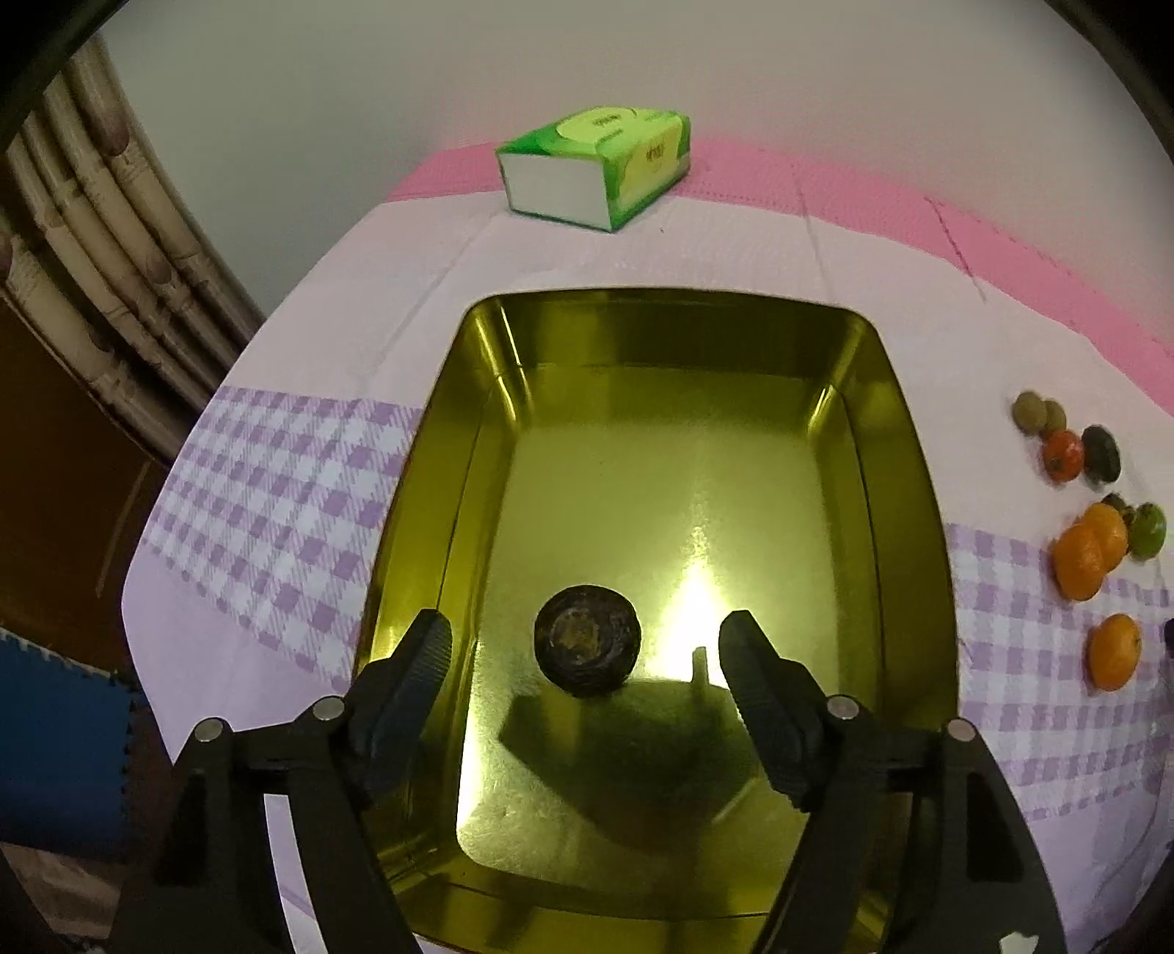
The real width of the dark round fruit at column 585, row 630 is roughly 3.4 centimetres.
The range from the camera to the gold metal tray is 18.5 centimetres.
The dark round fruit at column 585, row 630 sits 13.8 centimetres from the camera.
